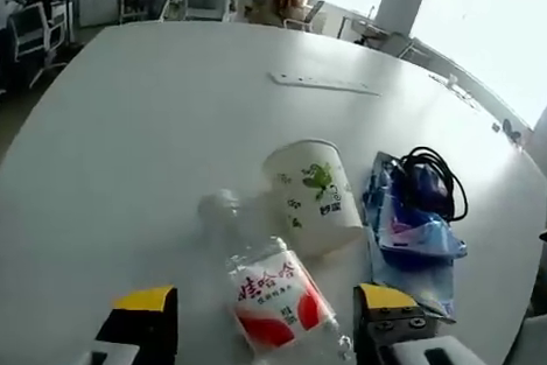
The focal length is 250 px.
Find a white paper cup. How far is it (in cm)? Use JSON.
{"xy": [311, 189], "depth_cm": 17.6}
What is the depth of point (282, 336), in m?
0.102
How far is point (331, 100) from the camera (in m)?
0.425
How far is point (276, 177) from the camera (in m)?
0.195
